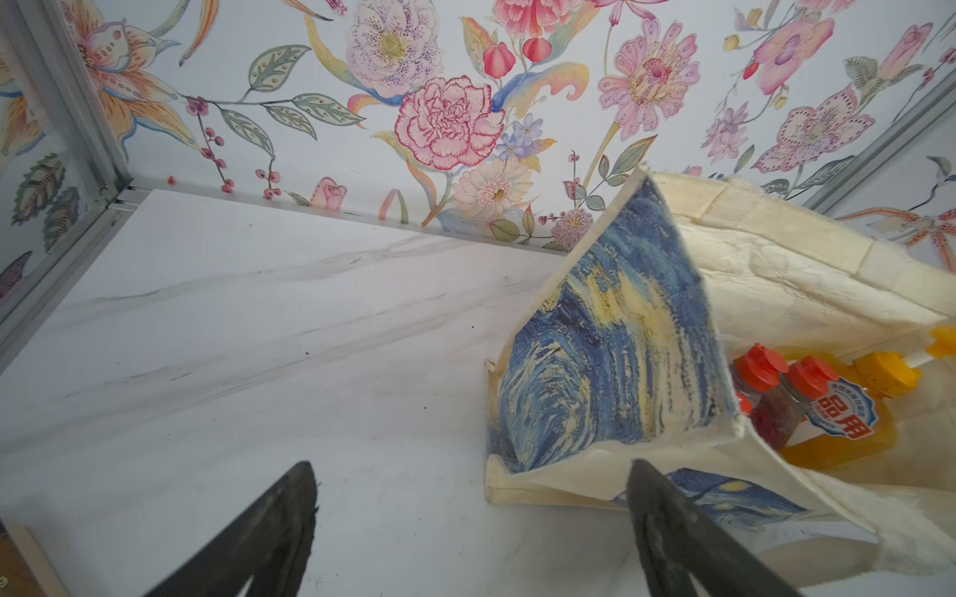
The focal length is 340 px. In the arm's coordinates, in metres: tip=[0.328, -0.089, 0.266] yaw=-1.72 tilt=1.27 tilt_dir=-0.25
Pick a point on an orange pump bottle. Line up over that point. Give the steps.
Orange pump bottle: pixel (851, 430)
Spot straight below the gripper: (375, 589)
Offset right in the picture ≈ 0.378 m
Offset up in the picture ≈ 0.094 m
Picture right, in the arm's axes = (cos(yaw), sin(yaw)) = (cos(-1.72), sin(-1.72)) = (-0.149, -0.989)
Picture up, in the arm's axes = (-sin(yaw), cos(yaw)) = (0.989, -0.149)
Move = offset right × picture right + offset up × picture up = 0.378 × (-0.149, -0.989) + 0.094 × (0.989, -0.149) = (0.037, -0.388) m
New position = tip + move = (0.328, -0.089) + (0.037, -0.388) = (0.365, -0.477) m
Distance to move = √(0.037² + (-0.388)²) = 0.390 m
Lined up to begin with (within 0.02 m)? 0.390 ≥ 0.02, so no
